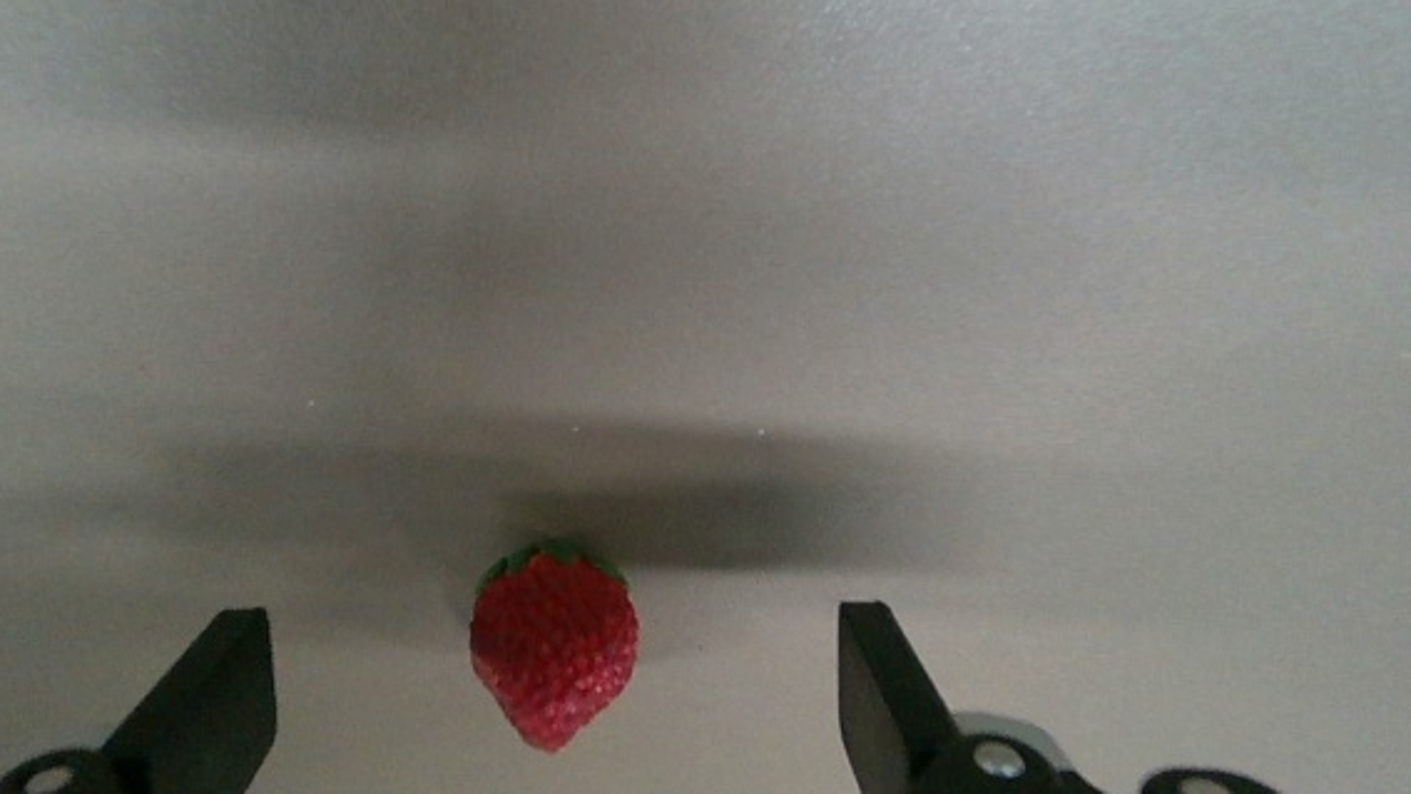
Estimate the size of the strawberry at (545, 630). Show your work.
Physical size ≈ 3.3 cm
Edge pixels: (487, 572), (614, 699)
Size in the image = √((614 − 487)² + (699 − 572)²) = 180 px
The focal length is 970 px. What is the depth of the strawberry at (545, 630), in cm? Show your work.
Distance from the camera = focal length × physical size ÷ size in the image = 970 × 3.3 ÷ 180 = 17.8 cm
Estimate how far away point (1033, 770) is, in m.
0.10
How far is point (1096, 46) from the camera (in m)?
0.16
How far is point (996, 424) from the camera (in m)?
0.18
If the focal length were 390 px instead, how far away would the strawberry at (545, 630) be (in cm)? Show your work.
Distance from the camera = focal length × physical size ÷ size in the image = 390 × 3.3 ÷ 180 = 7.2 cm
